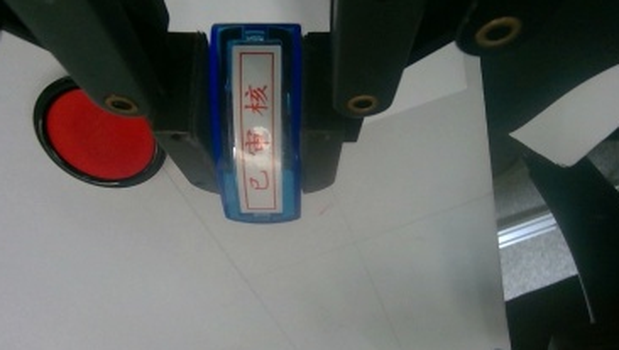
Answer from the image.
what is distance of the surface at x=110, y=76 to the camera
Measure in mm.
Along the camera's viewing axis, the surface at x=110, y=76 is 61 mm out.
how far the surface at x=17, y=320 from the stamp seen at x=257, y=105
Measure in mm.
Taking depth into account, the surface at x=17, y=320 and the stamp seen at x=257, y=105 are 333 mm apart.
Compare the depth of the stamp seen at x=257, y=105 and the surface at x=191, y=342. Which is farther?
Between the stamp seen at x=257, y=105 and the surface at x=191, y=342, the one lying at greater depth is the surface at x=191, y=342.
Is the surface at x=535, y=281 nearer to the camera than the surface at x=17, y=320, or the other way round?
Between the surface at x=535, y=281 and the surface at x=17, y=320, the nearer to the camera turns out to be the surface at x=17, y=320.
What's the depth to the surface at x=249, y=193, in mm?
In camera coordinates, the surface at x=249, y=193 has a depth of 88 mm.
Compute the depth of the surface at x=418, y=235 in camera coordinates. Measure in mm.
From where the picture was taken, the surface at x=418, y=235 is about 286 mm away.
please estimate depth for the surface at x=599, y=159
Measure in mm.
The distance from the camera to the surface at x=599, y=159 is 1170 mm.
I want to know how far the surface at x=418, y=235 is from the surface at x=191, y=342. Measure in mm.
Measured point to point, the surface at x=418, y=235 and the surface at x=191, y=342 are 220 mm apart.
